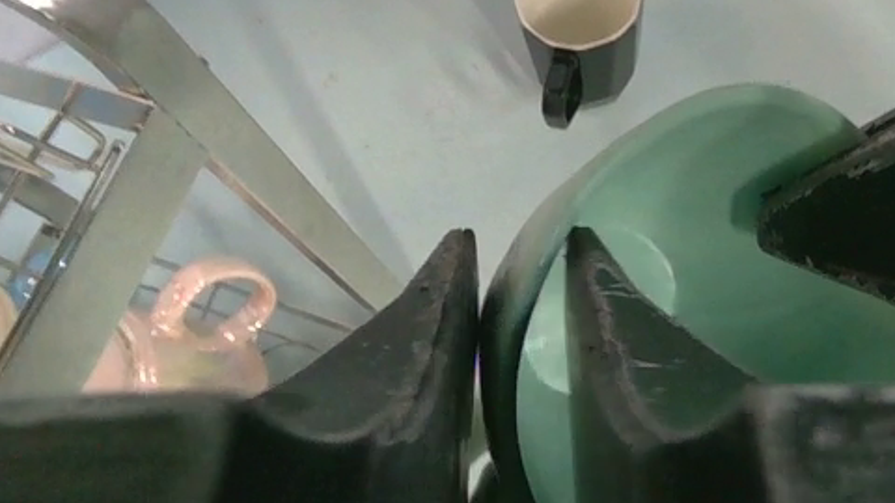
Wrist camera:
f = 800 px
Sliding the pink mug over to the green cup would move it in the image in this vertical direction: up.
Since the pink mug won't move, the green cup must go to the left in the image to meet it.
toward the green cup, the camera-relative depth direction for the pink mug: closer
